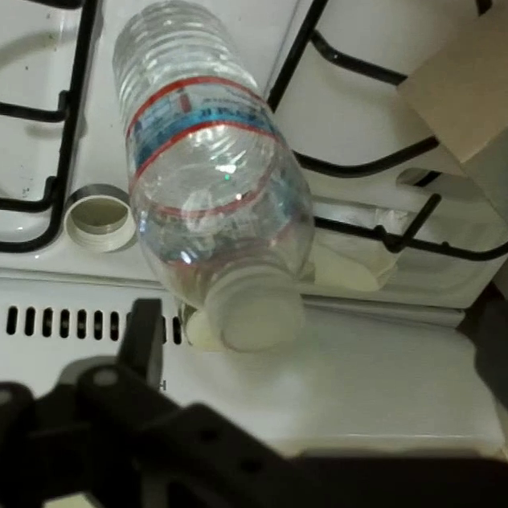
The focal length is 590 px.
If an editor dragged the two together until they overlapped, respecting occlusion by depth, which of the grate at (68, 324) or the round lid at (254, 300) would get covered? the grate
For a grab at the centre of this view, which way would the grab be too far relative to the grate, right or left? right
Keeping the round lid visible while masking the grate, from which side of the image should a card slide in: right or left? left
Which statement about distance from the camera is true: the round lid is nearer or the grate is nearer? the round lid is nearer
